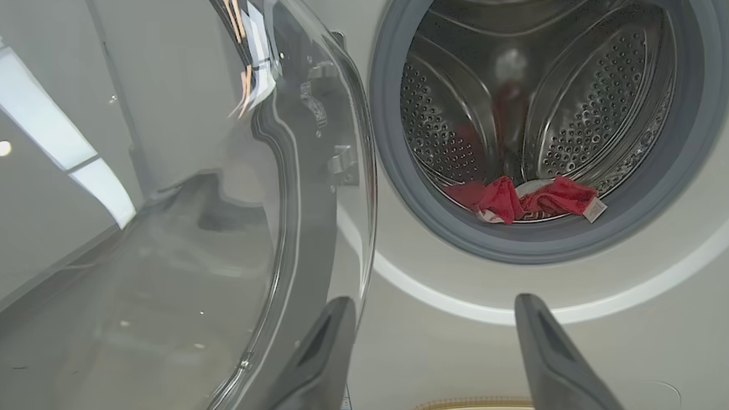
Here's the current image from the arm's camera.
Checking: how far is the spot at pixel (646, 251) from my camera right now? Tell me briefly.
Roughly 394 mm.
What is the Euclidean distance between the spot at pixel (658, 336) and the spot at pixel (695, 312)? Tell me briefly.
~47 mm
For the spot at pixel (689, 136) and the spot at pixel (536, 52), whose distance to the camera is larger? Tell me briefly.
Farther: the spot at pixel (536, 52)
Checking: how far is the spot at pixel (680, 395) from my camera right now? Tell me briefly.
Around 444 mm.
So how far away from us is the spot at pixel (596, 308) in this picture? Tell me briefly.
Estimated at 423 mm.
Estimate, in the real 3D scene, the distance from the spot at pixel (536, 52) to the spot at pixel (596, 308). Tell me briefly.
Just about 399 mm.
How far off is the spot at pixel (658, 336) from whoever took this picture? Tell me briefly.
414 mm.
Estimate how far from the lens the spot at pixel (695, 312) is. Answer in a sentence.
It's 392 mm away.
